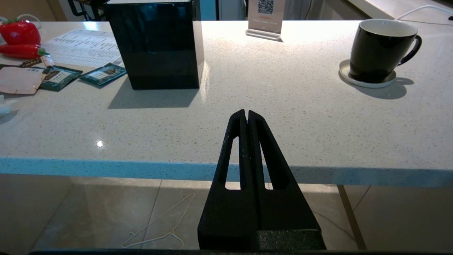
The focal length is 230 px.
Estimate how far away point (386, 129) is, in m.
0.358
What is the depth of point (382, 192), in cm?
87.9
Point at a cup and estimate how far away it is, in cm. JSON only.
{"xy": [380, 49], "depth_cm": 40.0}
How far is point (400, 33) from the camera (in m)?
0.408
